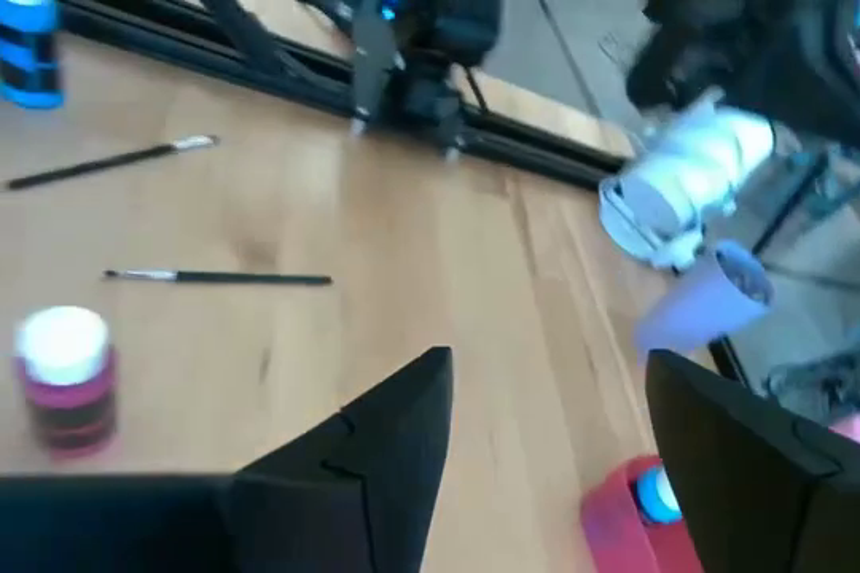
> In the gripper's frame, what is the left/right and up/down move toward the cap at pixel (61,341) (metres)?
left 0.190 metres, then down 0.039 metres
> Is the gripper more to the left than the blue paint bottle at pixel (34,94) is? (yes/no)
no
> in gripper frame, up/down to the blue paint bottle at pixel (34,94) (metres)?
up 0.052 metres
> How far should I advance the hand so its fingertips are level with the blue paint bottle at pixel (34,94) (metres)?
~0.284 metres
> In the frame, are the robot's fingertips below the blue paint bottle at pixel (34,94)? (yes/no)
yes
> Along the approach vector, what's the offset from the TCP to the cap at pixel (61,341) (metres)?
~0.089 metres
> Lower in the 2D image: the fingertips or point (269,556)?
point (269,556)
